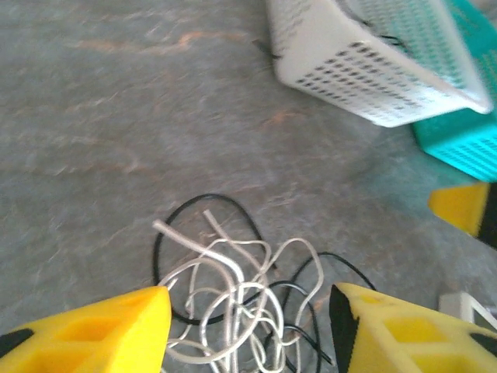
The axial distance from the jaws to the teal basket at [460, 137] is thirty-two centimetres.
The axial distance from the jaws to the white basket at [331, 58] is twenty-two centimetres.
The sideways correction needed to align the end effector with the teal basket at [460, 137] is twenty-eight centimetres to the right.
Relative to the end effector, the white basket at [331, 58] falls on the right.
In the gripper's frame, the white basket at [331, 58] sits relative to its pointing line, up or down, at six centimetres up.
